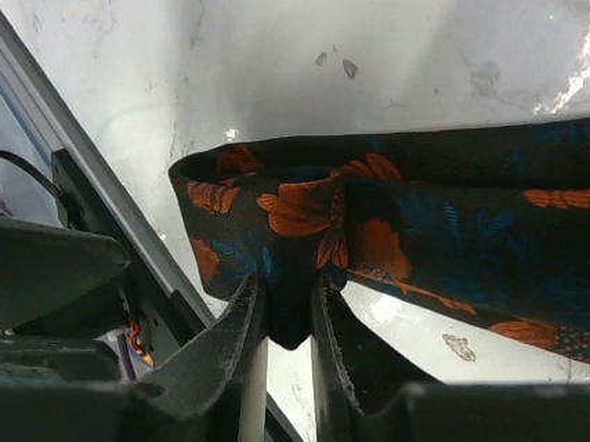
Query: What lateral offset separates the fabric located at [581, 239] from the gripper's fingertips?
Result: Right by 2.2 inches.
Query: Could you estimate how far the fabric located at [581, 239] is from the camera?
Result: 4.0 inches.
